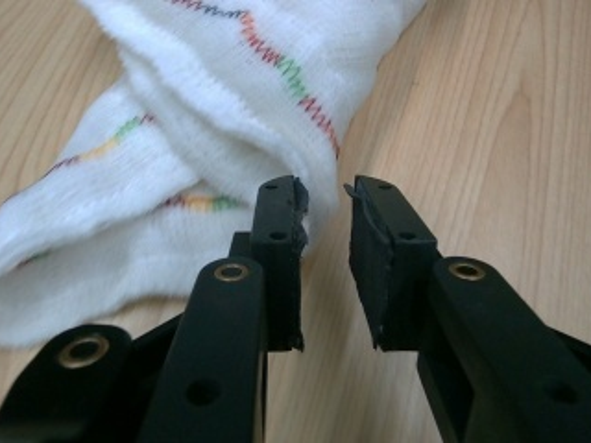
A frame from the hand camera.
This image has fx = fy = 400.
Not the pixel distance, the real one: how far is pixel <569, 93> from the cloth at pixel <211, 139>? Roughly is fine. 131 millimeters
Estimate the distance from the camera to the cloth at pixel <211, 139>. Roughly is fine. 118 millimeters
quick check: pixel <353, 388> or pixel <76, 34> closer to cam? pixel <353, 388>
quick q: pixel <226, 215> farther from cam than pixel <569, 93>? no
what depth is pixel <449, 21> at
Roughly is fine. 161 millimeters
